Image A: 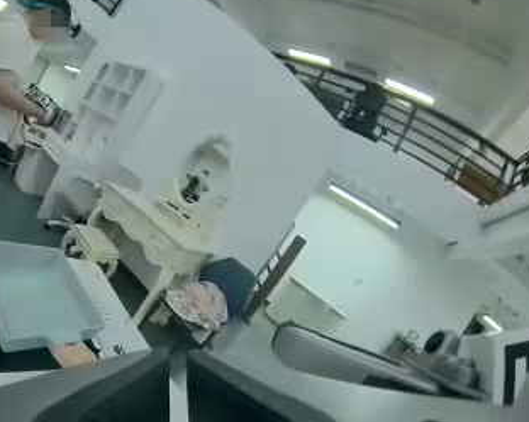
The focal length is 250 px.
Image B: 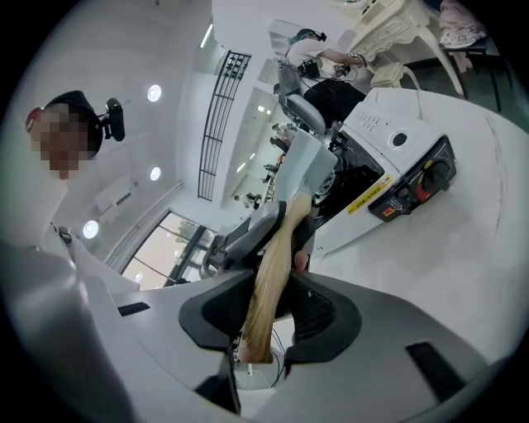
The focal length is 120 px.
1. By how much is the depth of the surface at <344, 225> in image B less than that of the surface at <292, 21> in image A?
6.06 meters
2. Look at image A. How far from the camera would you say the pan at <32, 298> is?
0.26 meters
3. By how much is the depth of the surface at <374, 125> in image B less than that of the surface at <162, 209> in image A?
1.83 meters
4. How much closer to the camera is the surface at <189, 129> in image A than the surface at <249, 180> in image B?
4.43 meters
